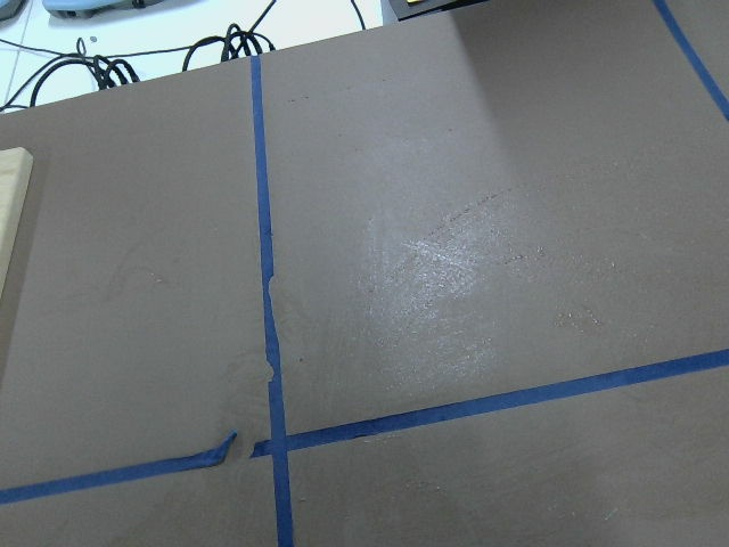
From the camera, how far is the spot at x=141, y=291?
Answer:
43.6 cm
Depth reading at the spot at x=19, y=463?
Answer:
38.0 cm
Camera-to-spot at x=521, y=173 range?
Answer:
43.6 cm
I'm checking: the spot at x=590, y=417 further than 76 cm from the camera?
Answer:
No
